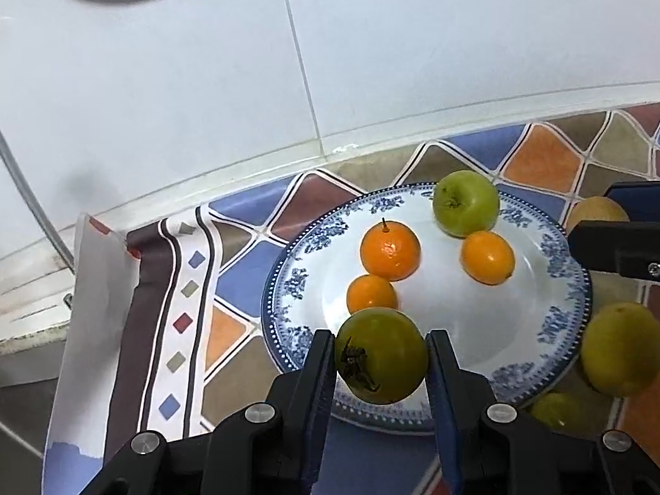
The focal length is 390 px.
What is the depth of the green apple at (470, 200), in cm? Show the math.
Actual size ≈ 4.9 cm
Edge pixels: (434, 212), (497, 192)
Apparent size = sqrt((497 - 434)^2 + (212 - 192)^2) = 66 px
Distance from the camera = focal length * actual size / apparent size = 390 * 4.9 / 66 = 29.0 cm
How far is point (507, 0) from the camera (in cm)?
28.8
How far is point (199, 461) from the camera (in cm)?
6.7
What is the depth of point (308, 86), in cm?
30.1
